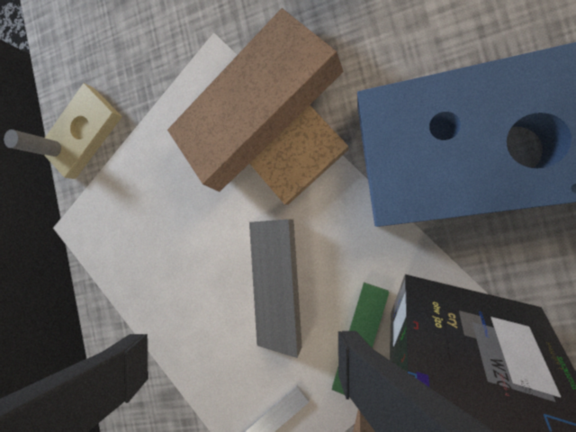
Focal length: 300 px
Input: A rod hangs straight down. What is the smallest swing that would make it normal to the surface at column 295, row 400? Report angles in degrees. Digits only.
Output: 0
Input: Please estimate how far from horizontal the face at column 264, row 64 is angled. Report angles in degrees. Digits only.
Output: 15
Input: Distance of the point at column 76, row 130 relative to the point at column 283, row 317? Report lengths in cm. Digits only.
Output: 31.1
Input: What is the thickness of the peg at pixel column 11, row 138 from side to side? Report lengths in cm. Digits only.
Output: 1.8
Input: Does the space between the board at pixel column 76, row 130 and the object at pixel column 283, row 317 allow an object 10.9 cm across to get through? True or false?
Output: true
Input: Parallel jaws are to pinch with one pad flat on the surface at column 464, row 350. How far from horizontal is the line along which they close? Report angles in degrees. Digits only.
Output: 31
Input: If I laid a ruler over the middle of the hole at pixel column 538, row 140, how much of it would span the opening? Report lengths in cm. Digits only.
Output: 4.0
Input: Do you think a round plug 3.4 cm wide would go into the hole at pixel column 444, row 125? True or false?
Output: false
